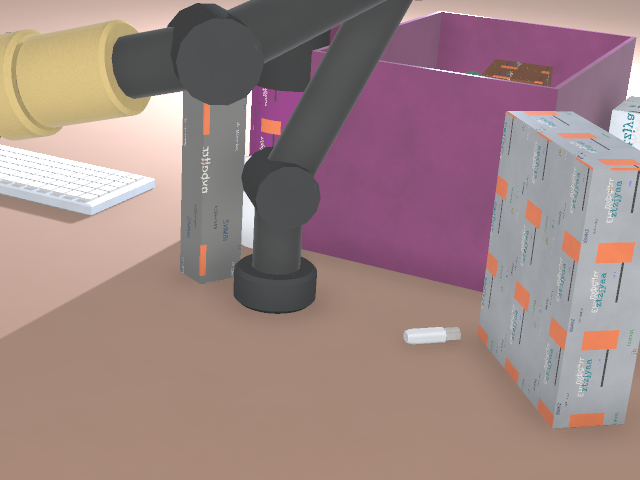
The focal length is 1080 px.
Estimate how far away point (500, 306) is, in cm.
95.4
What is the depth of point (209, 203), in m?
1.056
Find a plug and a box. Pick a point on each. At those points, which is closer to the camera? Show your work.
Plug: at (431, 335), depth ≈ 98.2 cm
Box: at (565, 267), depth ≈ 82.7 cm
Comparison: 82.7 < 98.2
Answer: box
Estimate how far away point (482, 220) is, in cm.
108.6
